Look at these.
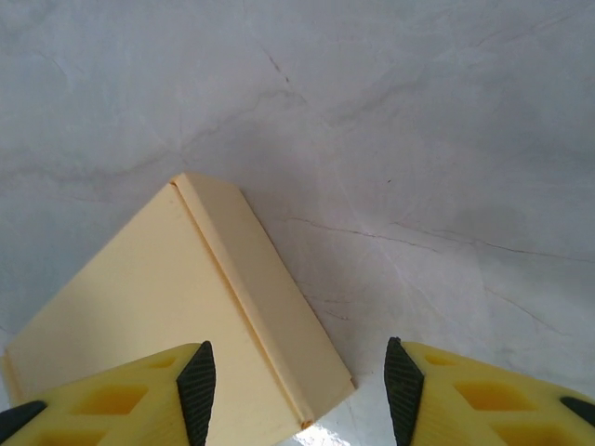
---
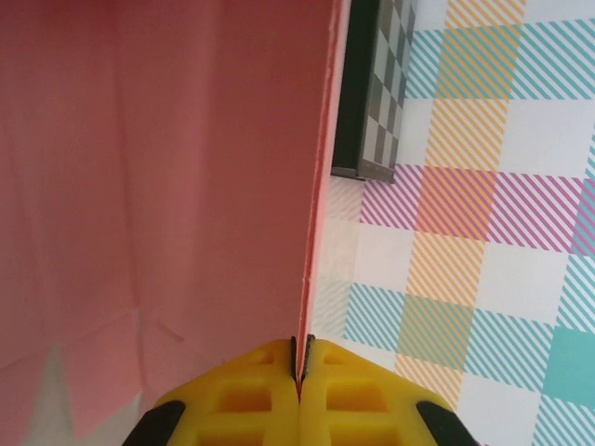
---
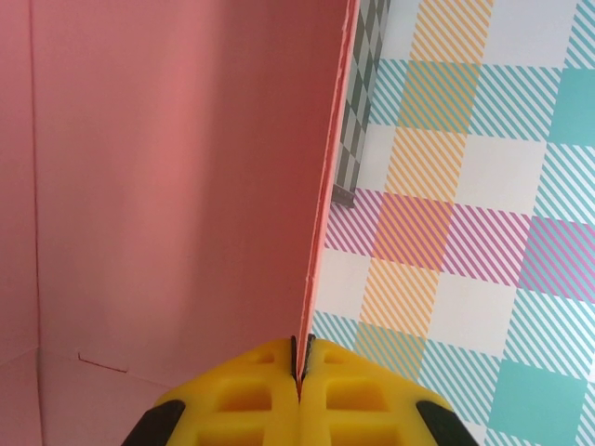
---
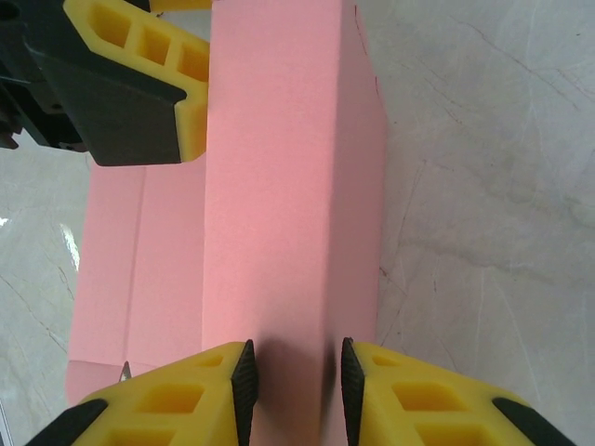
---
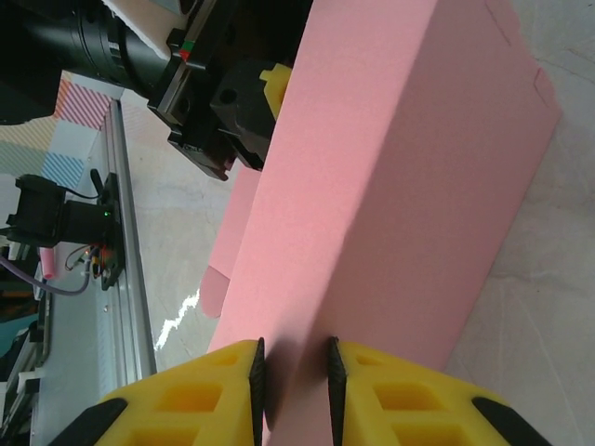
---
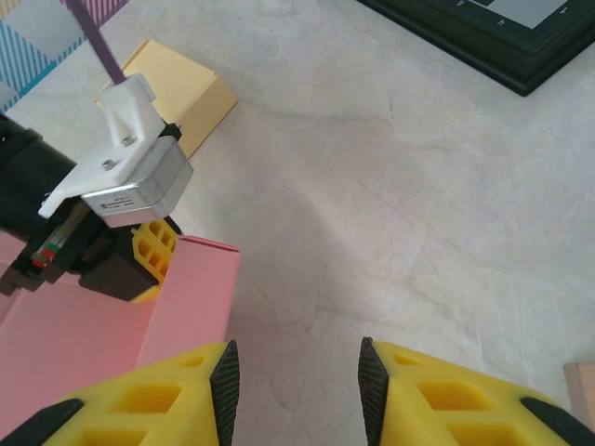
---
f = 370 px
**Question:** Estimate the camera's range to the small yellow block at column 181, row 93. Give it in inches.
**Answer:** 14.7 in

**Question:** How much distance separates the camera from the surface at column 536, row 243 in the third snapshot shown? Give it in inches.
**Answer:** 16.9 in

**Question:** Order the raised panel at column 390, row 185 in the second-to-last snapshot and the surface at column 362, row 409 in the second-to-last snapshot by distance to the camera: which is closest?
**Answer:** The surface at column 362, row 409 in the second-to-last snapshot

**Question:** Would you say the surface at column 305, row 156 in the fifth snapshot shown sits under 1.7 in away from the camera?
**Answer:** Nope

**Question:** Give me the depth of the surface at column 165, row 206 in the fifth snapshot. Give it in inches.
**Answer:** 16.8 in

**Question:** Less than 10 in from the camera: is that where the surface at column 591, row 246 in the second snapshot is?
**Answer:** Nope

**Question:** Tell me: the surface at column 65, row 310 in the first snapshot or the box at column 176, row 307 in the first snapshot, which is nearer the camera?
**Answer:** The box at column 176, row 307 in the first snapshot

